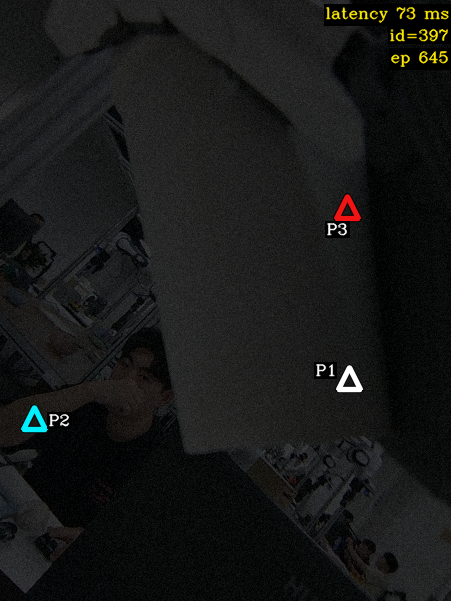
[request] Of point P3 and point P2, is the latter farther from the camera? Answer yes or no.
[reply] Yes
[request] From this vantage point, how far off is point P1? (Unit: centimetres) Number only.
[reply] 9.5
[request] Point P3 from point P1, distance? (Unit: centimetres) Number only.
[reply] 3.6
